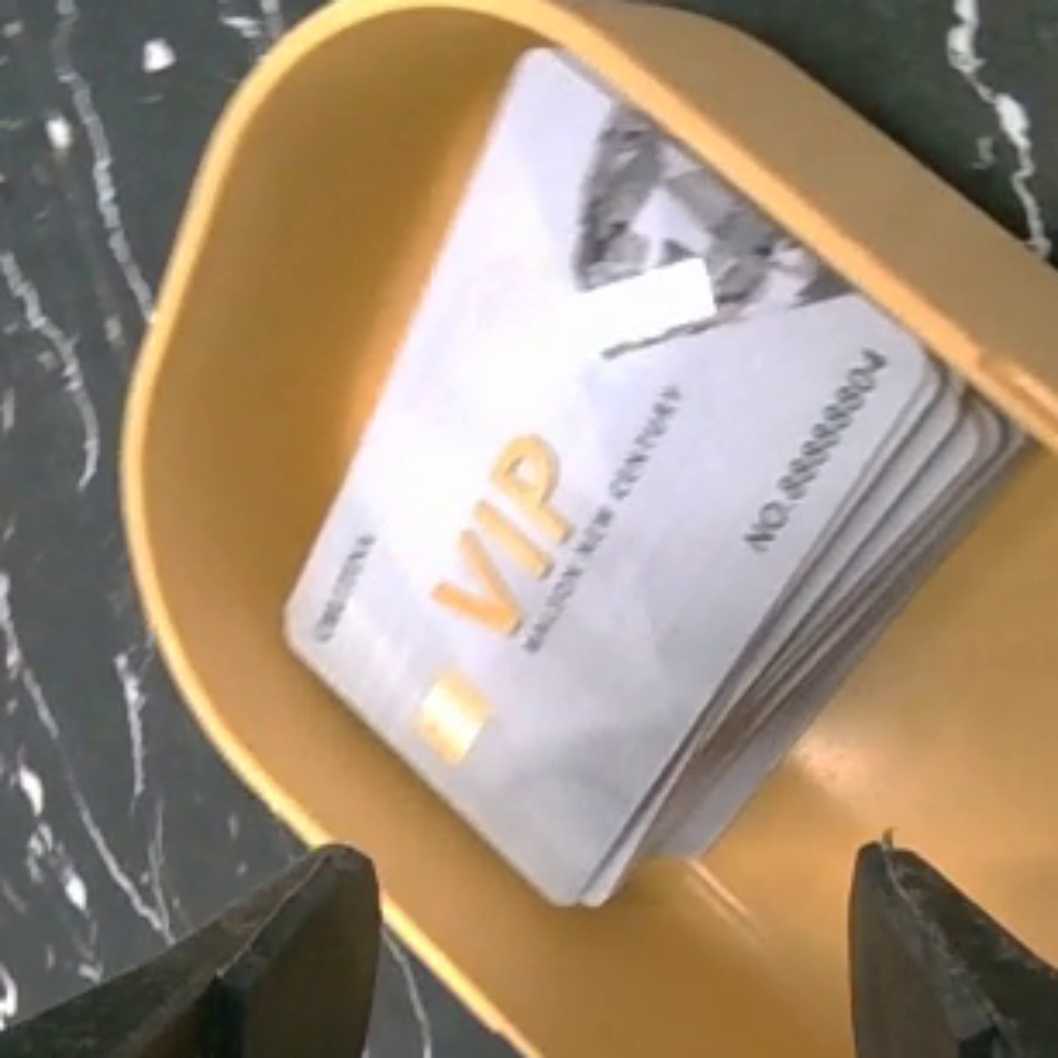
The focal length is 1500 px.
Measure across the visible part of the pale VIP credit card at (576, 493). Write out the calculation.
True size ≈ 6.4 cm
Edges: (397, 352), (828, 691)
Size in the image = √((828 − 397)² + (691 − 352)²) = 548 px
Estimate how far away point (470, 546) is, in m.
0.177
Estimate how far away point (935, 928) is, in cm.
11.4
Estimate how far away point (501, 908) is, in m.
0.189
